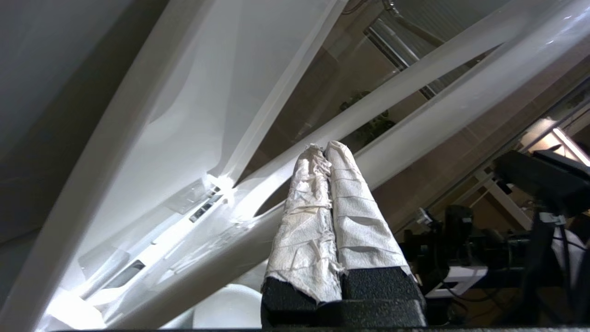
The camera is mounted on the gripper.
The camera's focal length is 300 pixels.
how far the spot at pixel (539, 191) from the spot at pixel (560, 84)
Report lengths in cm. 106.0
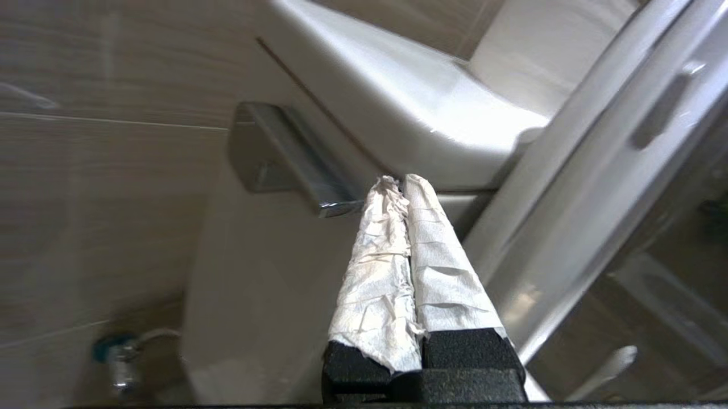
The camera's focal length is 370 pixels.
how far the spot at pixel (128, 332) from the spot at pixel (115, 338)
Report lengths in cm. 1.9
